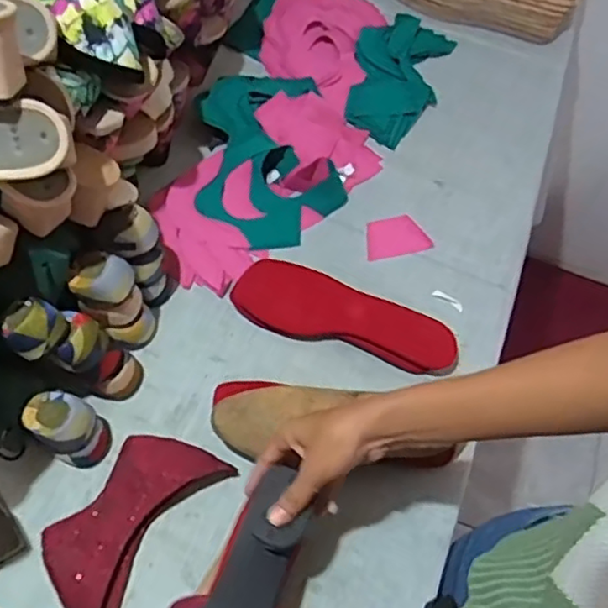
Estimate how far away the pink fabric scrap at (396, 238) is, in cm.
79.3
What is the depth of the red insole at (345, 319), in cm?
71.6
